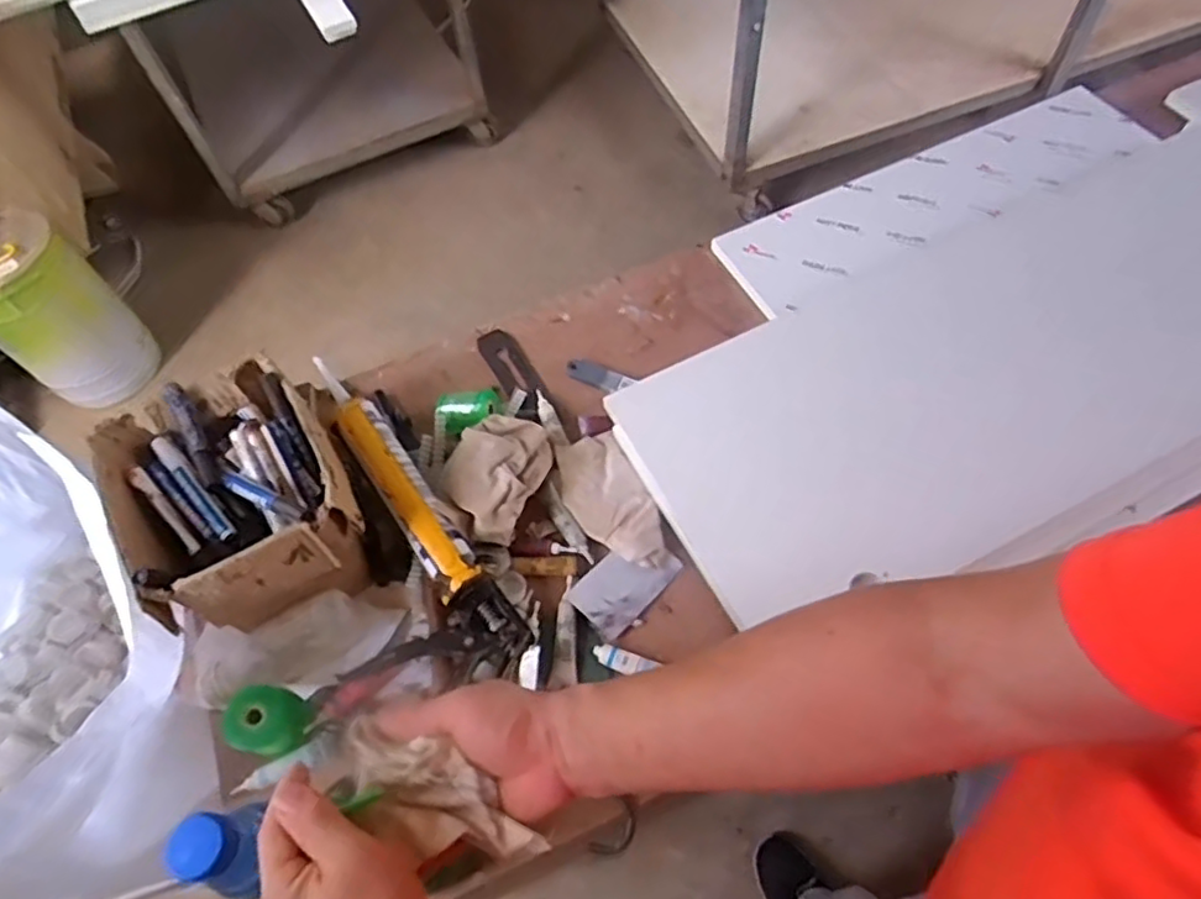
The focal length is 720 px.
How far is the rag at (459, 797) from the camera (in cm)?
45.8
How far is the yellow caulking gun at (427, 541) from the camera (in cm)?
75.4
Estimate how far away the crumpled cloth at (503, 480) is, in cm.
78.7
